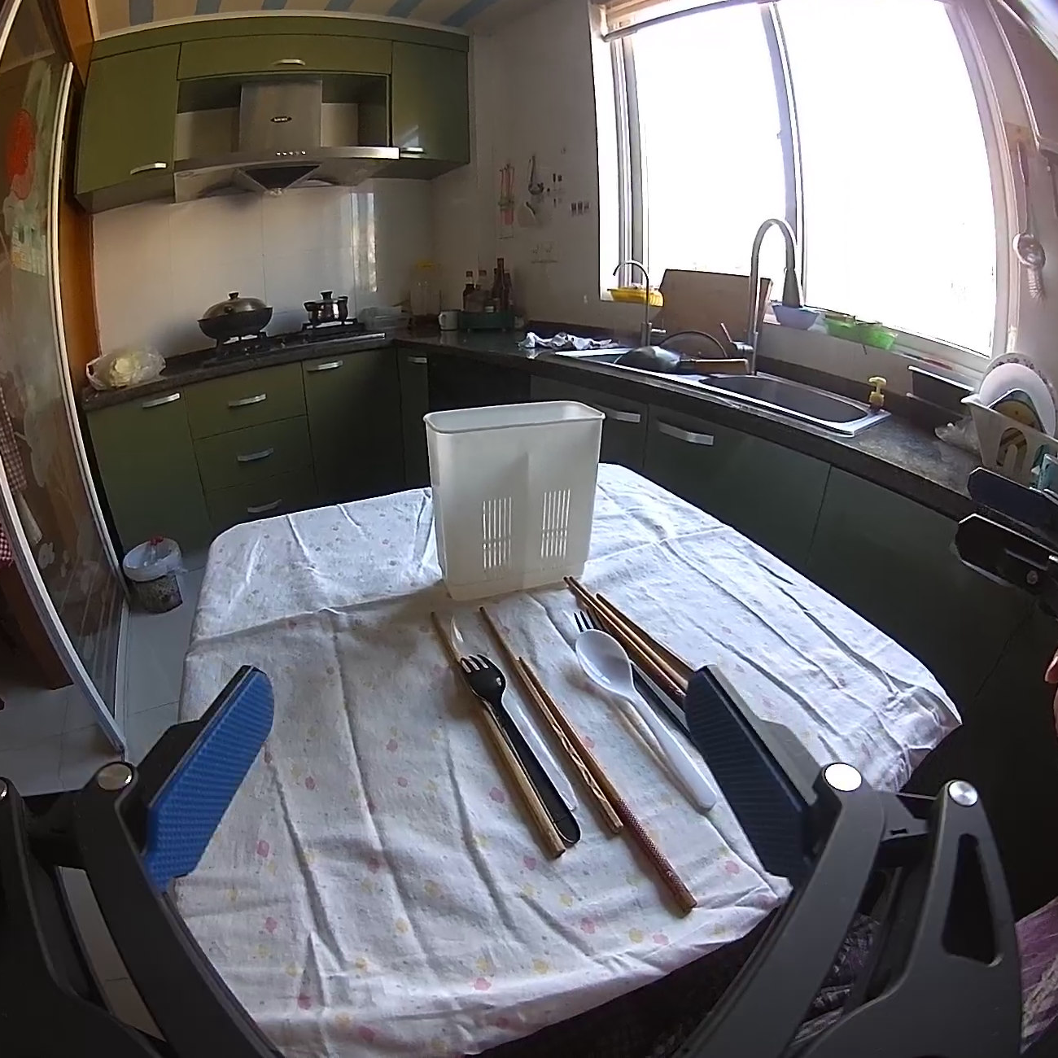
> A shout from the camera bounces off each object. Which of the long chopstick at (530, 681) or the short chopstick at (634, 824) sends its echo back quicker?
the short chopstick
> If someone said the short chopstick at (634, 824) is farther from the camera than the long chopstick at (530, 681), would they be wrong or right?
wrong
